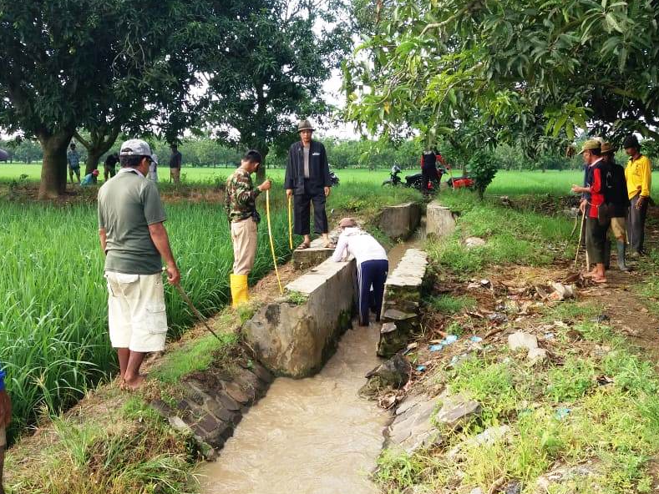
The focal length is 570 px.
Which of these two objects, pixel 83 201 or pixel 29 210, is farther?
pixel 83 201

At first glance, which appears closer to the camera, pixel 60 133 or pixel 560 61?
pixel 560 61

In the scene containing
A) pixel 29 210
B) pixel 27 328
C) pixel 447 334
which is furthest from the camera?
pixel 29 210

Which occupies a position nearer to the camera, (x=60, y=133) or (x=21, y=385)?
(x=21, y=385)

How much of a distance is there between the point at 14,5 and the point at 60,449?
9.14 m

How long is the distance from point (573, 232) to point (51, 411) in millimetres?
7888

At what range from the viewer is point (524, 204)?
569 inches

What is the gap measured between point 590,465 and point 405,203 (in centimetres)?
1070

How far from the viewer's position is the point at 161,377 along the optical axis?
4.21 m

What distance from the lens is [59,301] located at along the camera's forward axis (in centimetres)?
462

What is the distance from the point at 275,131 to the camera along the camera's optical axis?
44.4 feet

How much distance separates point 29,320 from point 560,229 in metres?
8.13

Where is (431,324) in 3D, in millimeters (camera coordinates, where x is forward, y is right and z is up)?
(5708, 1019, -775)

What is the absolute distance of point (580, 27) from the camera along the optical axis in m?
3.42

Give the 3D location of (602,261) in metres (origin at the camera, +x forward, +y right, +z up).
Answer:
(6.38, 3.04, -0.16)

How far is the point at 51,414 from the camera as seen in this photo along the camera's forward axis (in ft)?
12.2

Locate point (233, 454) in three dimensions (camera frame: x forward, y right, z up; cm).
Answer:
(410, -70, -150)

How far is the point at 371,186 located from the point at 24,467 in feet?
48.3

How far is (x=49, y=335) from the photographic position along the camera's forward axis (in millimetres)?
4039

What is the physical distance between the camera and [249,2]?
12438mm

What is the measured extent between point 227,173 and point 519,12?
104 ft

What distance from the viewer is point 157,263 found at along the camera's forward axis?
13.5 ft

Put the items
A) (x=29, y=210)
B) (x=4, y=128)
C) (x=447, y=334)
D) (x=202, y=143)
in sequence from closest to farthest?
(x=447, y=334) → (x=29, y=210) → (x=4, y=128) → (x=202, y=143)
